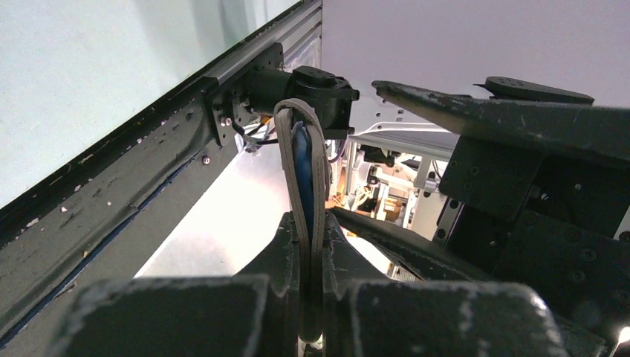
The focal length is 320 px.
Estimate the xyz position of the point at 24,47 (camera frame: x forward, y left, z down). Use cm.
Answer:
(19.6, 18.1, -8.1)

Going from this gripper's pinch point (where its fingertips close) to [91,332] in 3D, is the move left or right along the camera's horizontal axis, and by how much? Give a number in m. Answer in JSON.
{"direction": "left", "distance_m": 0.020}

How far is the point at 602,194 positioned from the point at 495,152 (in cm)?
4.8

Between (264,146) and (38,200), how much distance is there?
349mm

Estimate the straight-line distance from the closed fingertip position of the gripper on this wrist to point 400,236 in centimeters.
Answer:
4.2

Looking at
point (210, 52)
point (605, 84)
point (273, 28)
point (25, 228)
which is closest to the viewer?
point (25, 228)

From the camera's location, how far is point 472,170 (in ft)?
0.59

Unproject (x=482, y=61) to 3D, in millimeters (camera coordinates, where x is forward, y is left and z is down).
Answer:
(602, -313, -223)

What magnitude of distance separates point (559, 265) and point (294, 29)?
0.53 metres

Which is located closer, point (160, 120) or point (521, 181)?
point (521, 181)

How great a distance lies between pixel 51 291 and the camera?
9.63 inches

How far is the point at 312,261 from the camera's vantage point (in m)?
0.09

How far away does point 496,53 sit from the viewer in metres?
0.59

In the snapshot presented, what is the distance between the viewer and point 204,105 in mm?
371

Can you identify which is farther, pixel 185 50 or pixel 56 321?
pixel 185 50

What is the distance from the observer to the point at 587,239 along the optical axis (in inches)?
5.28

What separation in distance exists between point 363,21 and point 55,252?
0.63 metres

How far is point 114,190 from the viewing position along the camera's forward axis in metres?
0.28

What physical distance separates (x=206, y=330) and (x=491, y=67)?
702mm

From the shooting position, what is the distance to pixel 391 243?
14.8 centimetres

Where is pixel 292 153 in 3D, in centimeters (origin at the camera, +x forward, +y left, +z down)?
(10.2, 0.8, -0.8)

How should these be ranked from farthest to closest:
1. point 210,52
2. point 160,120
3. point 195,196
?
point 195,196 → point 210,52 → point 160,120

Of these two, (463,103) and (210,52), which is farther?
(210,52)

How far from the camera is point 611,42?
1.705 ft

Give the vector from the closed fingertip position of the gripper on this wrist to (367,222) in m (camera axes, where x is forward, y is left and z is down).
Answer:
(0.005, -0.026, 0.002)

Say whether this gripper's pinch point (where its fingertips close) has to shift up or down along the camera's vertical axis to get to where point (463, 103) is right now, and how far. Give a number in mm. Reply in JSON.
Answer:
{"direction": "up", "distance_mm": 53}

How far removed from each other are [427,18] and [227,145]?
0.45 meters
